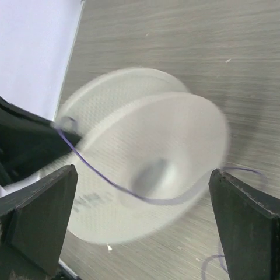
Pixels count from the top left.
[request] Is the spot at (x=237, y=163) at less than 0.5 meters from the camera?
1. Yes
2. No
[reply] 1
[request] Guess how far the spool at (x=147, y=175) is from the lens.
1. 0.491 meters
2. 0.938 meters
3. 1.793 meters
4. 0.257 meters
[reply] 4
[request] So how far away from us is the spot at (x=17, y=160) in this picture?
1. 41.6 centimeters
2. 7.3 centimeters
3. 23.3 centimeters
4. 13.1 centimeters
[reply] 3
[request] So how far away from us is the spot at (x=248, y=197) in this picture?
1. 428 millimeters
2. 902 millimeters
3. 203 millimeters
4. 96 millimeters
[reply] 4
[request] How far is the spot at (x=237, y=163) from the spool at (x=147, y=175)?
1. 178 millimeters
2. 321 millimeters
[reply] 1
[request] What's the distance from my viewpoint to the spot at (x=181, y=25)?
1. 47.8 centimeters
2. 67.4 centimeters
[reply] 1
